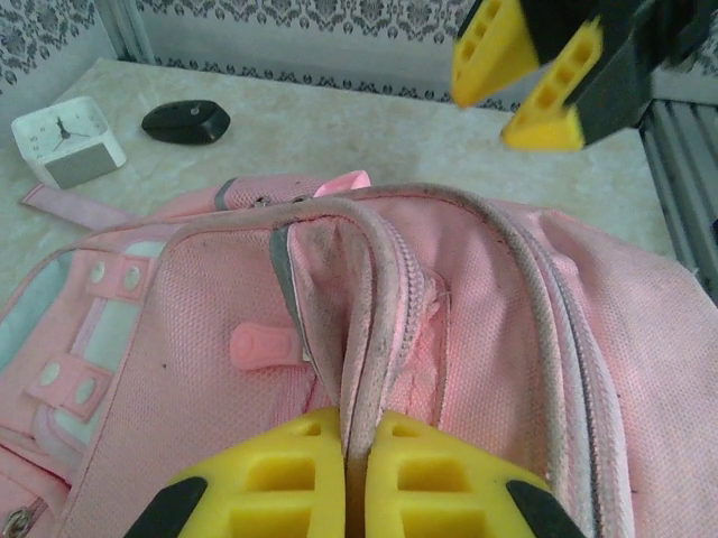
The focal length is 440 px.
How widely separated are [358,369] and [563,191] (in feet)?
1.449

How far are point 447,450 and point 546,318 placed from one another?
0.138 feet

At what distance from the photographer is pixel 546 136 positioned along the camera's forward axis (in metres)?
0.222

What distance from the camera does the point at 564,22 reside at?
0.853 ft

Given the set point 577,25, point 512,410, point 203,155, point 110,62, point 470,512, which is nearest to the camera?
point 470,512

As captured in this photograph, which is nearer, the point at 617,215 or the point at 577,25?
the point at 577,25

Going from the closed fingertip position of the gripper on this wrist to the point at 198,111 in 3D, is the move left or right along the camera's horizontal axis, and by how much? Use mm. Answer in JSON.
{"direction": "left", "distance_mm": 169}

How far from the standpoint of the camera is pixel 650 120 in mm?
553

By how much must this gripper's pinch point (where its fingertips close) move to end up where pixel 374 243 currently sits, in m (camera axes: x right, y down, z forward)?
(0.004, -0.040, 0.001)

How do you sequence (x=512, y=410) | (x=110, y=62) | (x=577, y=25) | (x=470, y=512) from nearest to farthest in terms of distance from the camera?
(x=470, y=512)
(x=512, y=410)
(x=577, y=25)
(x=110, y=62)

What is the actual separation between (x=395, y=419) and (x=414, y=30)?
1.922 feet

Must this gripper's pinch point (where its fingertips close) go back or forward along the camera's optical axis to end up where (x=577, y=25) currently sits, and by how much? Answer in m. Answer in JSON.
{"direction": "forward", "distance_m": 0.159}

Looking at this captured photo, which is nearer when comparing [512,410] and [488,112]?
[512,410]

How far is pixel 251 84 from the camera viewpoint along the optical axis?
57.0cm

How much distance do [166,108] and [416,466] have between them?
0.524 meters

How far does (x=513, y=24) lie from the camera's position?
24.6 cm

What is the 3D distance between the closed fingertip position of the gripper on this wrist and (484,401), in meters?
0.031

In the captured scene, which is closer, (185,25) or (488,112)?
(488,112)

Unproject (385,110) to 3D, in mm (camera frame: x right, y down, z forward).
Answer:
(41, -198, 537)

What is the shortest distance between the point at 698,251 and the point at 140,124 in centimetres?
60.1

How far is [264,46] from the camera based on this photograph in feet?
2.031

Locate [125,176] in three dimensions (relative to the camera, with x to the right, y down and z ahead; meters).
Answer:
(-0.237, -0.101, 0.458)

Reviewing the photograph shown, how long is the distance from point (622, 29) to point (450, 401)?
7.36 inches

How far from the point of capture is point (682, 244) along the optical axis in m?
0.414

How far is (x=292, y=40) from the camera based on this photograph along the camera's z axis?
60.5cm

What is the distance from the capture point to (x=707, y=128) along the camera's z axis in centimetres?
52.1

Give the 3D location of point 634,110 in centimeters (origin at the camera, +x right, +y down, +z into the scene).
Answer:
(14.3, -8.2, 22.0)
